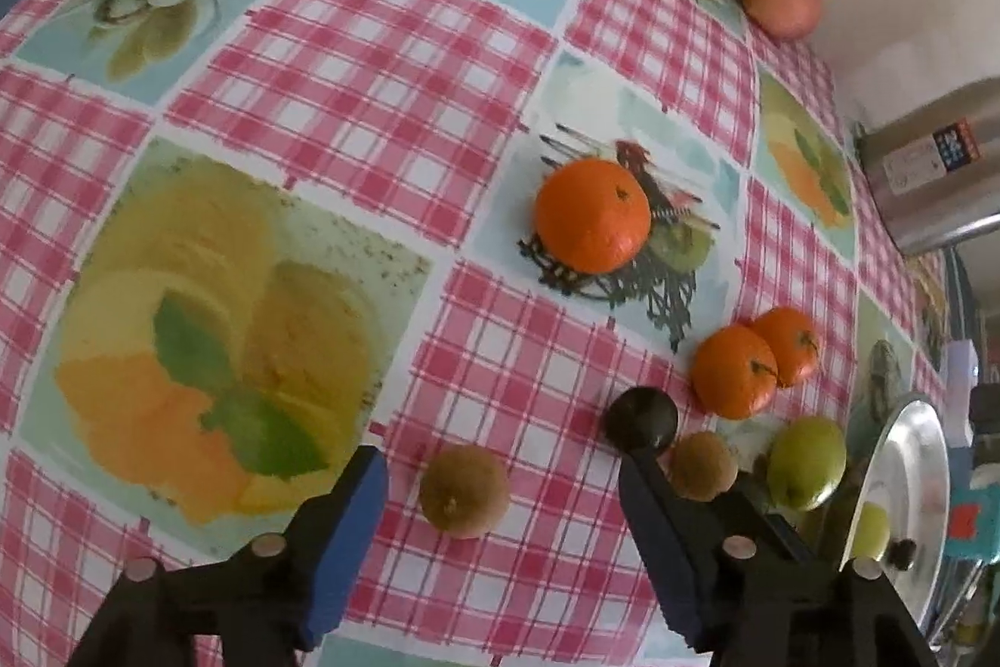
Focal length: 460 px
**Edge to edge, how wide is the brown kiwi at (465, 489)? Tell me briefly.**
0.025 m or so.

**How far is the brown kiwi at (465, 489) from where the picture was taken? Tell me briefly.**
The camera is 0.119 m from the brown kiwi at (465, 489).

